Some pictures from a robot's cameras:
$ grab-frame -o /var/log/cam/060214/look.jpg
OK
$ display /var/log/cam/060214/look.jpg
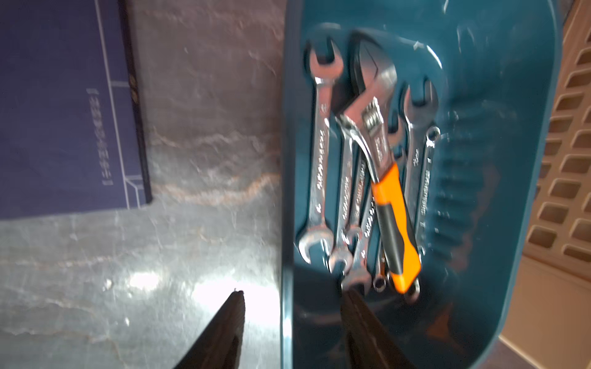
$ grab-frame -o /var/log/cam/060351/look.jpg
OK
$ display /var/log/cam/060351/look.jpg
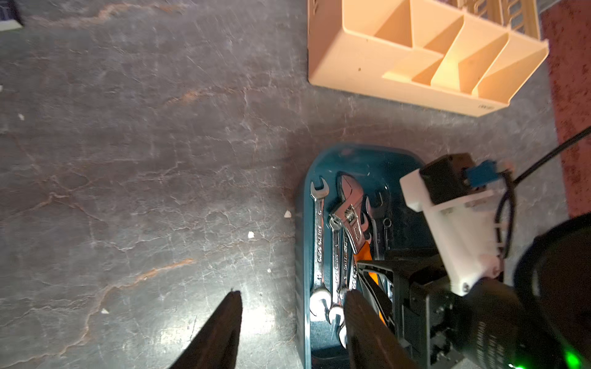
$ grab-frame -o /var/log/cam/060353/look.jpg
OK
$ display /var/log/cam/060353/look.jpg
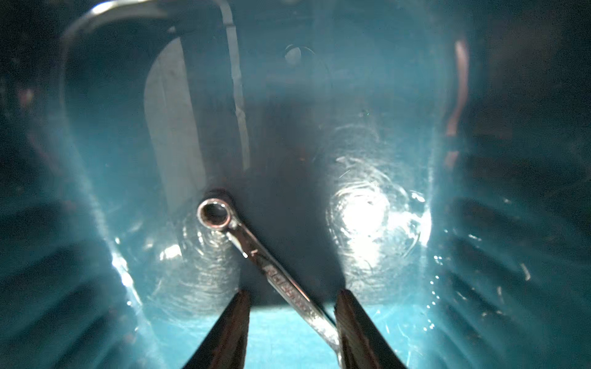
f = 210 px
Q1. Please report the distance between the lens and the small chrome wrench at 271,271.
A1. 90 mm

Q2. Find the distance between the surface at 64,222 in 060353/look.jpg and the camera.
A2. 75 mm

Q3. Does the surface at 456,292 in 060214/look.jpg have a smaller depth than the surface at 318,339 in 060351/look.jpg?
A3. yes

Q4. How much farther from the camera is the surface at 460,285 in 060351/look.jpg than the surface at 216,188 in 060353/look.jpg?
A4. 69 mm

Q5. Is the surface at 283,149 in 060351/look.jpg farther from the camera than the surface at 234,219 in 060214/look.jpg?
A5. yes

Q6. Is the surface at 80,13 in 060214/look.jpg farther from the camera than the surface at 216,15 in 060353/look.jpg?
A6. yes

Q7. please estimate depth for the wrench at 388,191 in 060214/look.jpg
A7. 159 mm

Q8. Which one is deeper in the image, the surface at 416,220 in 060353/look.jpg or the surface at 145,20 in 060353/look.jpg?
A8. the surface at 416,220 in 060353/look.jpg

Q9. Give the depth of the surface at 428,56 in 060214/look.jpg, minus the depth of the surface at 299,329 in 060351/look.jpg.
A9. -55 mm

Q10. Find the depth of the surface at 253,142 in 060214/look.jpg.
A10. 148 mm

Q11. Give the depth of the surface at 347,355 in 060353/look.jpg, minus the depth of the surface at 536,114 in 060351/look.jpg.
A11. -361 mm

